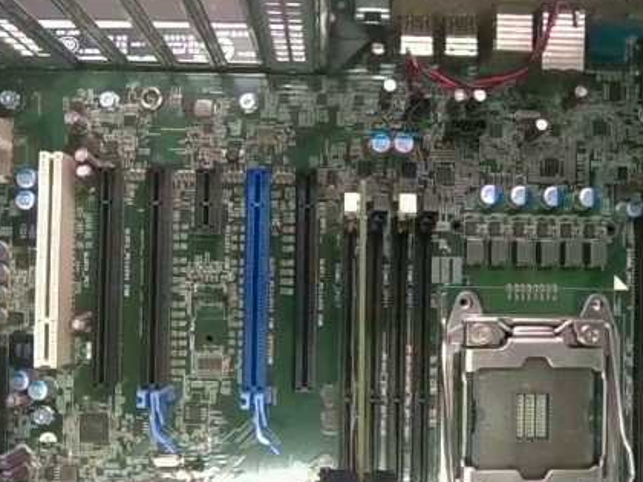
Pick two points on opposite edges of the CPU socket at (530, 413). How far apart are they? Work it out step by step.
Physical size ~ 7.9 cm
Opposite edges: (439, 413), (623, 415)
Size in pixels = sqrt((623 - 439)**2 + (415 - 413)**2) = 184 px
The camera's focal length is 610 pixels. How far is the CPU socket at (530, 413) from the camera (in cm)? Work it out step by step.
Depth = focal length * physical size / size in pixels = 610 * 7.9 / 184 = 26.2 cm
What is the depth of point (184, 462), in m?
0.250
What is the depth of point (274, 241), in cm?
25.3
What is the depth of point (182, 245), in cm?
25.3
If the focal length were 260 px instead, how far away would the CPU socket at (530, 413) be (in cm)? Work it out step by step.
Depth = focal length * physical size / size in pixels = 260 * 7.9 / 184 = 11.2 cm
